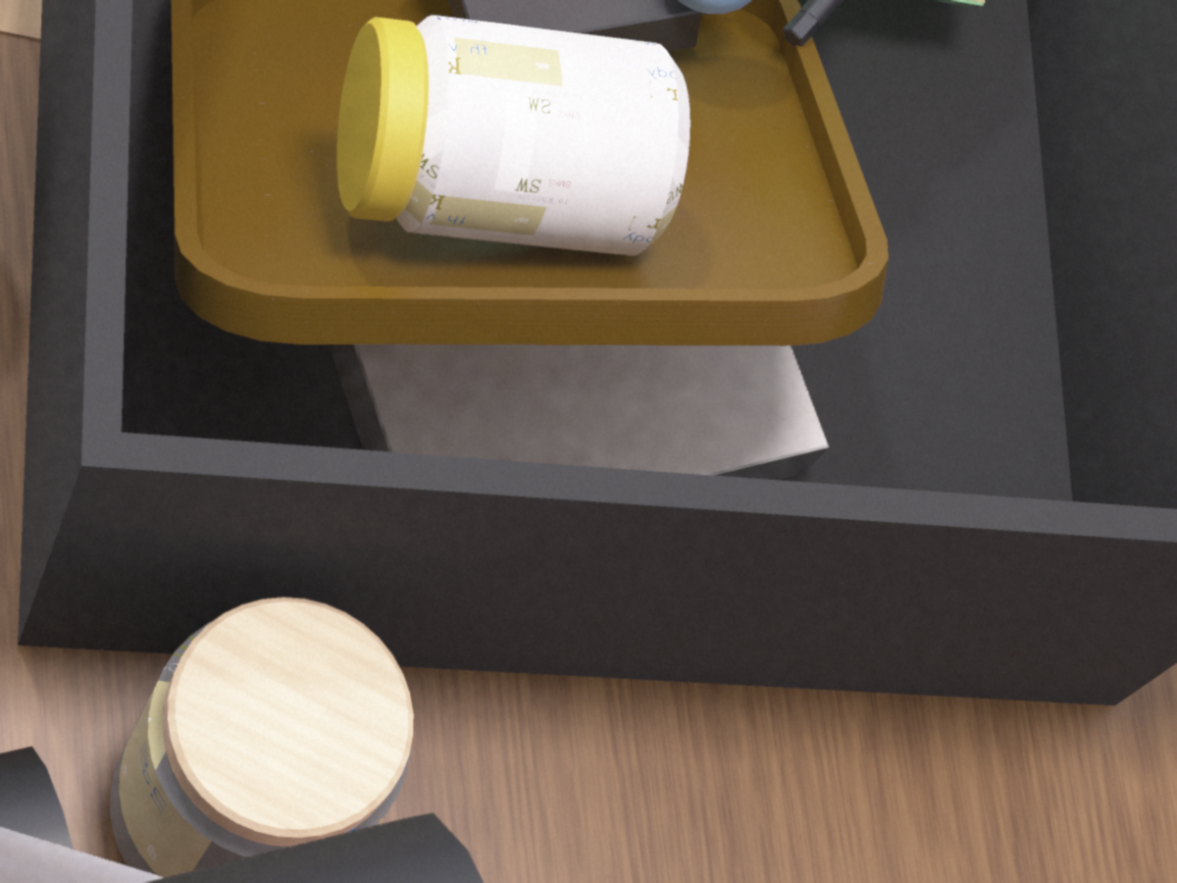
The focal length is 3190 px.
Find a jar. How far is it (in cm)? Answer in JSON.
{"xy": [512, 134], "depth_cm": 98.0}
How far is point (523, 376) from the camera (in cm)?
112.2
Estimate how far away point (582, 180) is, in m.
0.990
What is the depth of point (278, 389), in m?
1.126
